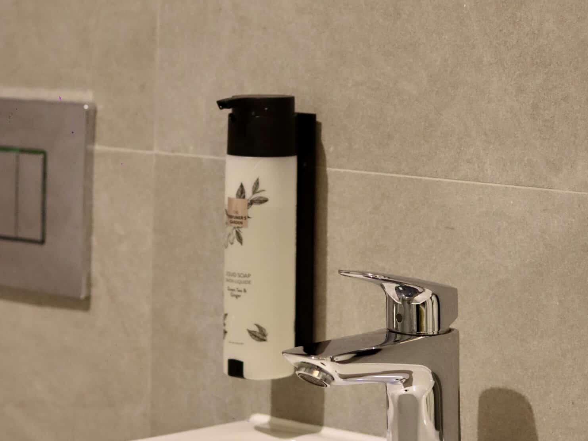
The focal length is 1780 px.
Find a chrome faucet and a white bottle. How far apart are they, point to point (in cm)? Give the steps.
Chrome faucet: at (405, 384), depth ≈ 112.2 cm
White bottle: at (259, 235), depth ≈ 122.2 cm
Offset in the image plane ≈ 12.7 cm
Depth offset = 122.2 − 112.2 = 10.0 cm
Straight-line distance = √(offset in the image plane² + depth offset²) = √(12.7² + 10.0²) = 16.2 cm
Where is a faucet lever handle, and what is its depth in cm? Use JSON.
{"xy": [413, 302], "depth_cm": 112.8}
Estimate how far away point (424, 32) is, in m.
1.236
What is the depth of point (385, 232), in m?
1.248
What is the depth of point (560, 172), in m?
1.186
